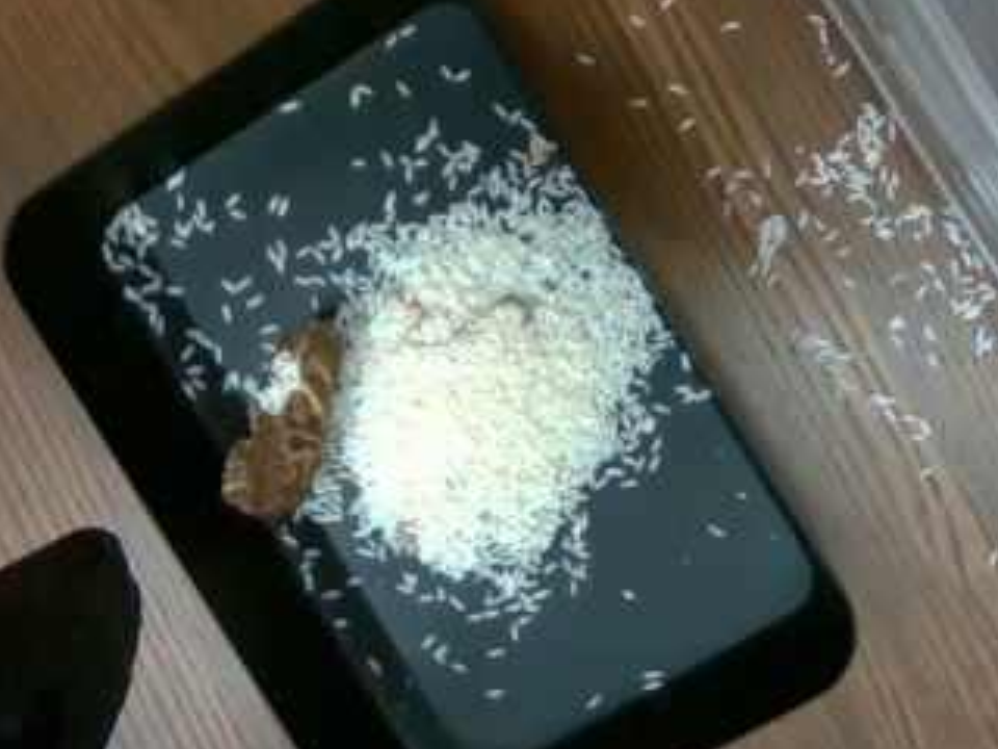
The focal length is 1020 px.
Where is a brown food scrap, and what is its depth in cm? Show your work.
Position in the image: (279, 457)
Endpoints: (249, 512), (336, 332)
Apparent size = √((336 - 249)² + (512 - 332)²) = 200 px
Physical size ≈ 6.7 cm
Distance from the camera = focal length · physical size / apparent size = 1020 · 6.7 / 200 = 34.2 cm
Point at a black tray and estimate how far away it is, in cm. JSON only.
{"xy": [706, 603], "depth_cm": 36.0}
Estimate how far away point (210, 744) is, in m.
0.385
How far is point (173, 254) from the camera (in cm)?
36.9
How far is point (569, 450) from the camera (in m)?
0.359
